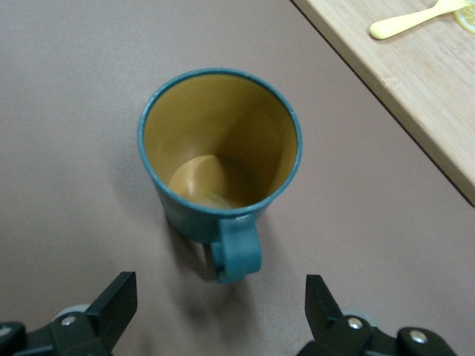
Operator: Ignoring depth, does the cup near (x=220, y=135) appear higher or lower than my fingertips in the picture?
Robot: The cup near (x=220, y=135) is higher in the picture.
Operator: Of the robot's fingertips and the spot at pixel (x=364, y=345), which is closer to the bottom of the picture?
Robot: The spot at pixel (x=364, y=345) is closer to the bottom edge than the robot's fingertips.
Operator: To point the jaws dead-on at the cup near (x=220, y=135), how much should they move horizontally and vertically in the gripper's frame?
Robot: In the gripper frame, pointing the fingers straight at the cup near (x=220, y=135) calls for a shift of 0.005 metres left and 0.092 metres up.
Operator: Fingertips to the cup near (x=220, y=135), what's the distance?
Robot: The gap from the gripper tips to the cup near (x=220, y=135) is around 0.110 metres.
